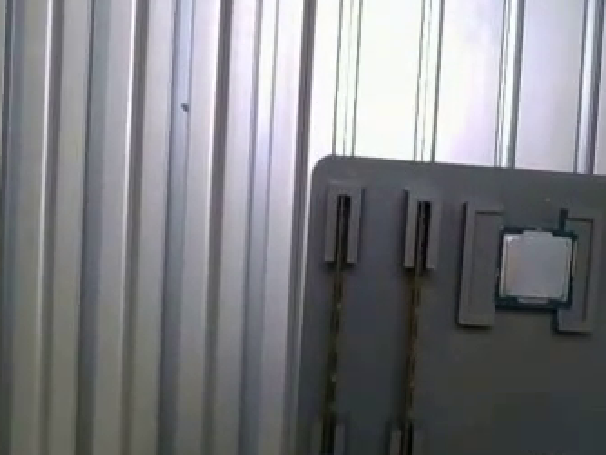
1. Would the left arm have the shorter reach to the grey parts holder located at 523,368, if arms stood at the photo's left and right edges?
No.
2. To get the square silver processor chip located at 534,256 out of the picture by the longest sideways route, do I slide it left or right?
Left.
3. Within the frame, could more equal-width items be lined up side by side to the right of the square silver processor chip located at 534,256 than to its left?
No.
